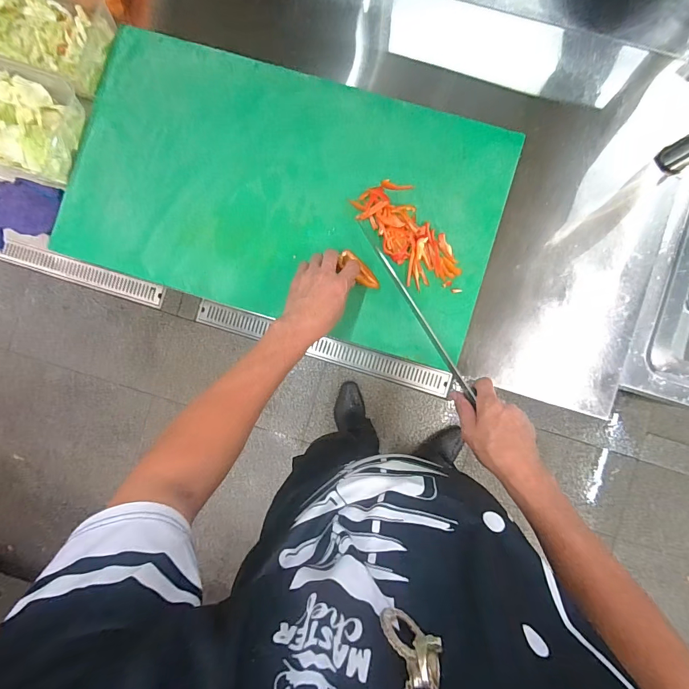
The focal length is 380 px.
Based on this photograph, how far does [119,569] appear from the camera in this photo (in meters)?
0.256

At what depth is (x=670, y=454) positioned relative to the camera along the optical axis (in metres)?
1.304

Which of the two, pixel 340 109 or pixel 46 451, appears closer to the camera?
pixel 340 109

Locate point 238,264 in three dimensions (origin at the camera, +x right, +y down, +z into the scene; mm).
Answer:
(-172, -130, 613)

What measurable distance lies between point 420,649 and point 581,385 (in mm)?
532

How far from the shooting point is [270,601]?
240 mm

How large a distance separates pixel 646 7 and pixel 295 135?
0.629 meters

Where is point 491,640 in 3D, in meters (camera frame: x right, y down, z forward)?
(0.096, 0.194, 0.246)

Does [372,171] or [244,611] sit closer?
[244,611]

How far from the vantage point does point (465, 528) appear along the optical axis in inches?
12.65

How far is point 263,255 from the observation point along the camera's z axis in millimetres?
611

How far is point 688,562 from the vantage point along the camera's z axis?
131.6 centimetres

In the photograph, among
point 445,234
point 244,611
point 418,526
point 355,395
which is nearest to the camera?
point 244,611

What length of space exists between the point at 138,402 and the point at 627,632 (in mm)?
1481

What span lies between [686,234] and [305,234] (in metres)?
0.624

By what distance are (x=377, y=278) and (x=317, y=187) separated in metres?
0.181

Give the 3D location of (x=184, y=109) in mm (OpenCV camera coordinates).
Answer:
(-264, -388, 619)

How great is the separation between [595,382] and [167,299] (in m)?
1.333

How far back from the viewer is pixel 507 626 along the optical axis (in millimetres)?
254

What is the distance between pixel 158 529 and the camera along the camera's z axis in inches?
11.80

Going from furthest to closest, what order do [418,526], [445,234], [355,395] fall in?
[355,395] > [445,234] > [418,526]

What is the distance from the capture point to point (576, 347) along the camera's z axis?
614 mm
